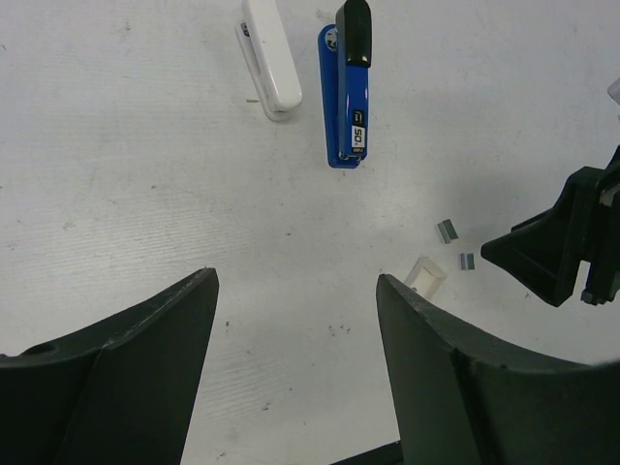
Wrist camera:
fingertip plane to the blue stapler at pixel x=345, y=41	26.9 centimetres
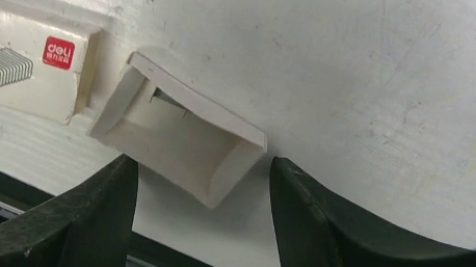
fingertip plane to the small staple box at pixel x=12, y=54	0.9 centimetres
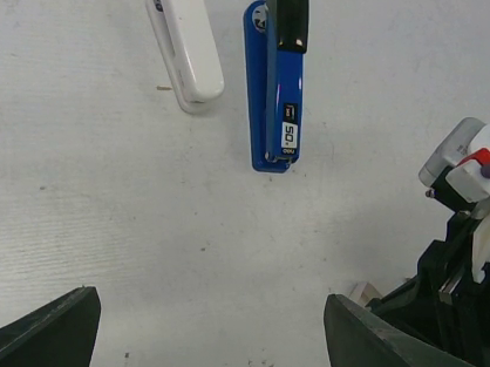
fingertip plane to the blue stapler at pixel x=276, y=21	27.0 centimetres
